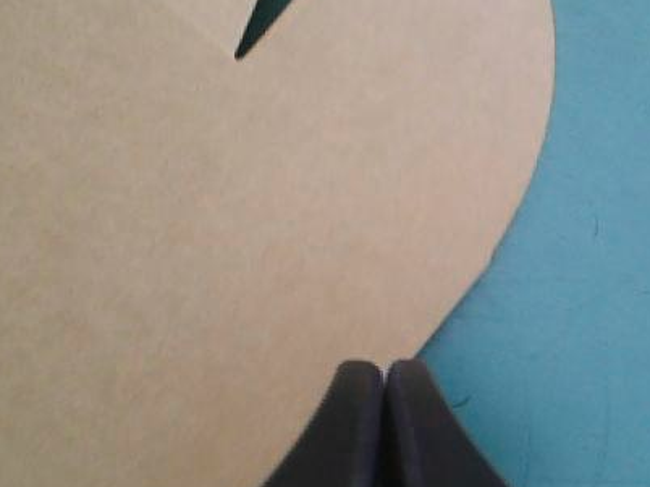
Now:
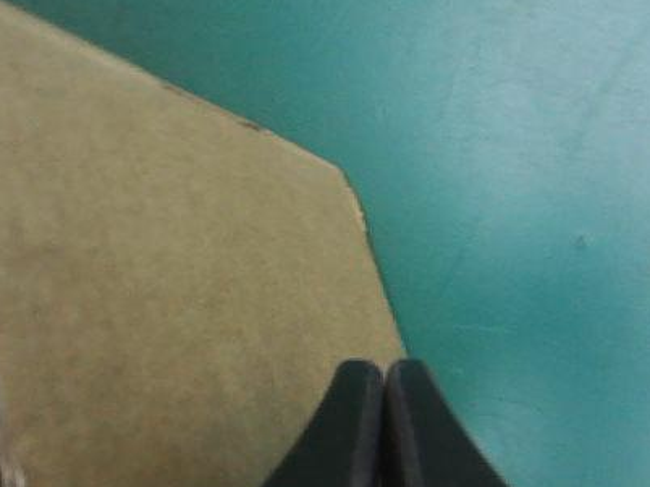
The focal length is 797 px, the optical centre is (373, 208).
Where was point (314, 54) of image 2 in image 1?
out of view
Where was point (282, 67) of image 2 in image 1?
out of view
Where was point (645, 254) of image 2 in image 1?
out of view
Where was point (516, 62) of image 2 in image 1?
out of view
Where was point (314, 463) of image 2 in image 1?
on the gripper
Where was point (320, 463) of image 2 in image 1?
on the gripper
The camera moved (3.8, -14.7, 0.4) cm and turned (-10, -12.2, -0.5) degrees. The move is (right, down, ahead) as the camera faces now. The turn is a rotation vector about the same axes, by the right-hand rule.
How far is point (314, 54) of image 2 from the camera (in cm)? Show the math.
Same point in image 1: out of view, so can't triangulate
Depth by eye ≈ 26.6 cm
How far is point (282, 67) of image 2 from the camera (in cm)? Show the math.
Same point in image 1: out of view, so can't triangulate
Depth by eye ≈ 26.9 cm
